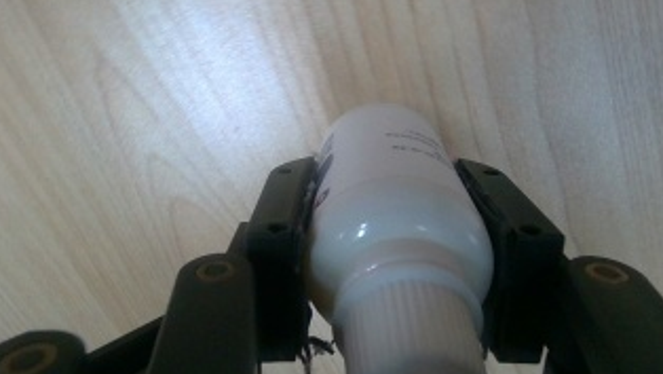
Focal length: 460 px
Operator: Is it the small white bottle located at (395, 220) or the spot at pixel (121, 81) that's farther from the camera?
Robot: My answer is the spot at pixel (121, 81).
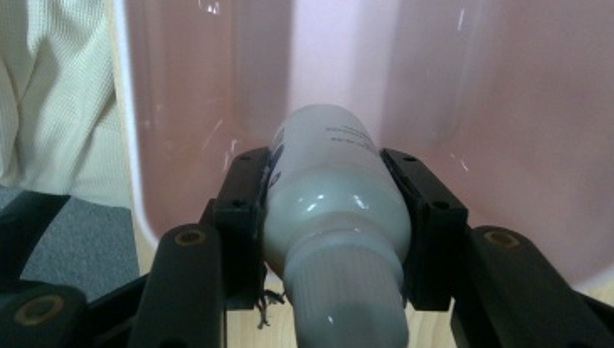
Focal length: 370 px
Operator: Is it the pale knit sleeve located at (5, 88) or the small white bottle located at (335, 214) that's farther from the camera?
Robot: My answer is the pale knit sleeve.
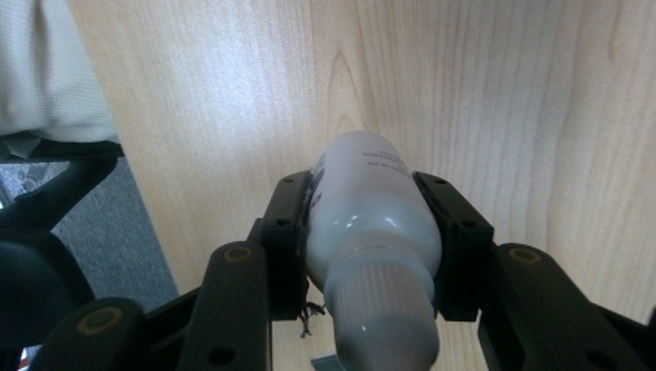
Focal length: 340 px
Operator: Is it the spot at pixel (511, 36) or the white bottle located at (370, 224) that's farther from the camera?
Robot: My answer is the spot at pixel (511, 36).
